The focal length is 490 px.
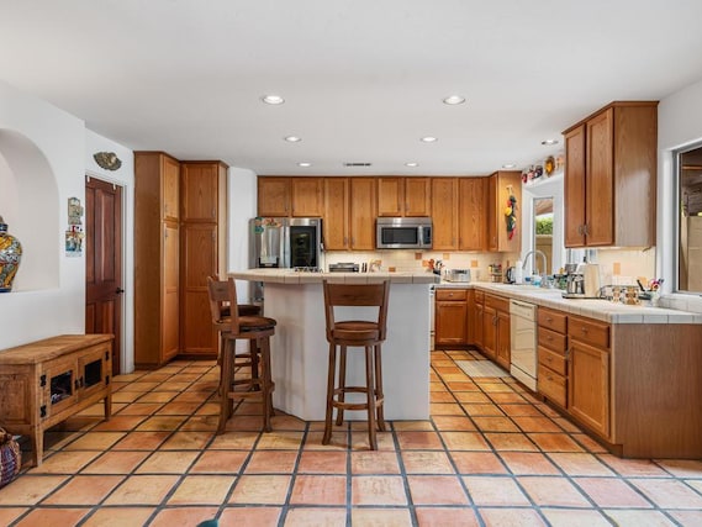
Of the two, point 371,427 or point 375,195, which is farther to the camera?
point 375,195

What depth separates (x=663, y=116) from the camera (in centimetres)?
336

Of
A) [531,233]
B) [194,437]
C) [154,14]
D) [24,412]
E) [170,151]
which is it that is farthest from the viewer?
[531,233]

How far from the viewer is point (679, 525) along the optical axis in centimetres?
218

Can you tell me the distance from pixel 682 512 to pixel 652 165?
7.38ft

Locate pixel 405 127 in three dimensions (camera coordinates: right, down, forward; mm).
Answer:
(460, -1148, 4122)

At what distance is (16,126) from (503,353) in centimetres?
453

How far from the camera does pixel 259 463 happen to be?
111 inches

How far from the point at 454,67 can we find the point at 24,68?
8.28ft

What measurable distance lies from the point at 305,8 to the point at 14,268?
241 centimetres

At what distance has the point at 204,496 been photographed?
2.43 metres

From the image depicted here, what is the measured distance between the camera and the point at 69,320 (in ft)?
12.1

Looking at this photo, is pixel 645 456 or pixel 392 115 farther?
pixel 392 115

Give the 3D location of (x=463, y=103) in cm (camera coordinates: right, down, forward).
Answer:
(80, -114, 346)

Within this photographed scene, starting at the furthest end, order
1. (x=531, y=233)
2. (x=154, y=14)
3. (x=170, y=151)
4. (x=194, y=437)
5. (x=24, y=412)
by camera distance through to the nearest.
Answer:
1. (x=531, y=233)
2. (x=170, y=151)
3. (x=194, y=437)
4. (x=24, y=412)
5. (x=154, y=14)

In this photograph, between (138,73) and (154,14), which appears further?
(138,73)

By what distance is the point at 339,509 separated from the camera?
2.30m

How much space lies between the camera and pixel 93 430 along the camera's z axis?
11.0 ft

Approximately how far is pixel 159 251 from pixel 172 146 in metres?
1.07

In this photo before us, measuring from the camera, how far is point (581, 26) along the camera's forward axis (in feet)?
7.60

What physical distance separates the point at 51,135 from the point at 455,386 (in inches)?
152

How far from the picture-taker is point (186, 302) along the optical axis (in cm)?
554

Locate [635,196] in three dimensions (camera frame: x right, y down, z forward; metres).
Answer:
(2.01, -0.47, 3.43)
